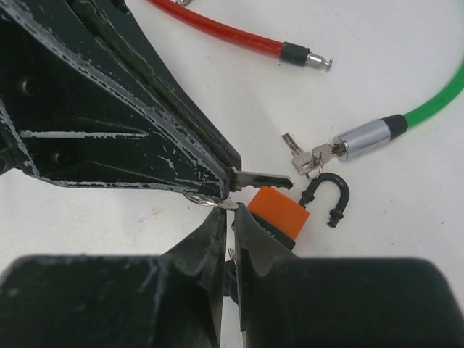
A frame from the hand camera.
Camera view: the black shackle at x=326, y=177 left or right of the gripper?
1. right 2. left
1

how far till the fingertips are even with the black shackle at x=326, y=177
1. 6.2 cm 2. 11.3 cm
1

